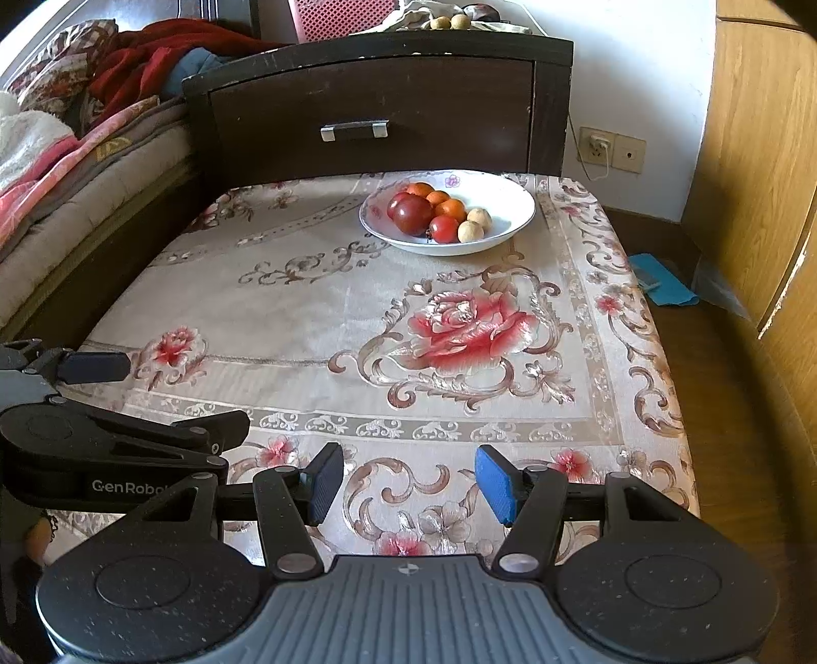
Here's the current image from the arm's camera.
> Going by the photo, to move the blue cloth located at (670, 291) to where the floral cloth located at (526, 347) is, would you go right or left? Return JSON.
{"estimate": "left"}
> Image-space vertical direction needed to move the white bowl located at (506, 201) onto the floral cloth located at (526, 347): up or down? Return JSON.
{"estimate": "down"}
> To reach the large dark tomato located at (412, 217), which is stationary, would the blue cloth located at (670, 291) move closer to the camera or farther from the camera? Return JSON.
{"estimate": "closer"}
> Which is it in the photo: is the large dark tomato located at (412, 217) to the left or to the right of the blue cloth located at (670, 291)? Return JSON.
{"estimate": "left"}
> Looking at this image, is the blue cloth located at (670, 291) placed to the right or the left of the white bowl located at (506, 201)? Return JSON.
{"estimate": "right"}
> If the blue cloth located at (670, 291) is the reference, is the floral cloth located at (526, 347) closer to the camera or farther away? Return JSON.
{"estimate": "closer"}
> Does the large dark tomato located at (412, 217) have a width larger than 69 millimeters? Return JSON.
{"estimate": false}
